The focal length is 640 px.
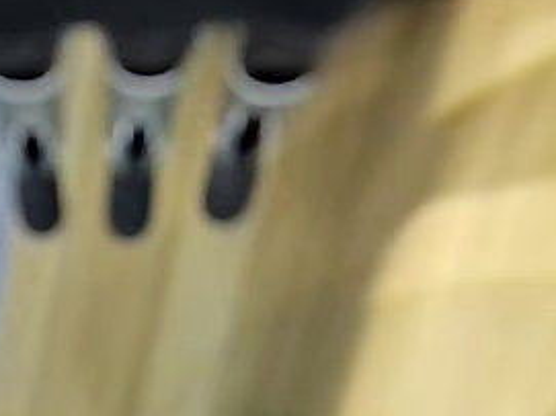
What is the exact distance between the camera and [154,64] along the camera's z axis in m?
0.13

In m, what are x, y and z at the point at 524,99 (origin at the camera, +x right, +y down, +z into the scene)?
(0.048, -0.020, 0.158)

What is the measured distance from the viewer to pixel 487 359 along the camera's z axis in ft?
0.49

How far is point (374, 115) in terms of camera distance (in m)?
0.19

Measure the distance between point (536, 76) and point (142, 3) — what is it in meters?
0.10

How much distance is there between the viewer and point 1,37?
78 millimetres

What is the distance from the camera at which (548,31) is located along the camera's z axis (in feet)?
0.51

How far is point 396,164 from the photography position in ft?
0.60

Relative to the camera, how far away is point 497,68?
165 mm

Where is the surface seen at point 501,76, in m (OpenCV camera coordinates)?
(0.045, -0.026, 0.164)

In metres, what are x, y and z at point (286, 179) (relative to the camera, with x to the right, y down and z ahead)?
(0.002, -0.009, 0.224)

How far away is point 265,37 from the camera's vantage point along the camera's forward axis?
0.314 ft

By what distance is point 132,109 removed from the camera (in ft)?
0.44
